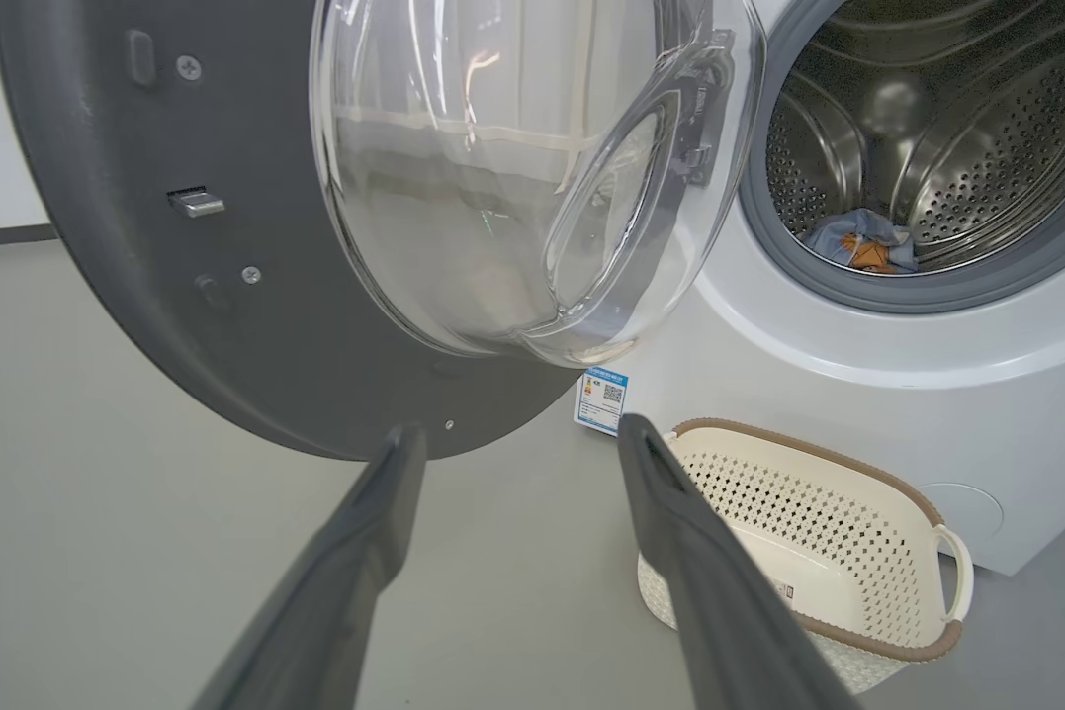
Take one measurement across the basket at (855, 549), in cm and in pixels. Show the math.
True size ~ 24.7 cm
Edges: (767, 431), (937, 659)
Size in pixels = sqrt((937 - 767)**2 + (659 - 431)**2) = 284 px
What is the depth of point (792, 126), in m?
0.683
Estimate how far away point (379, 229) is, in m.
0.225
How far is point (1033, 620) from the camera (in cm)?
50.5
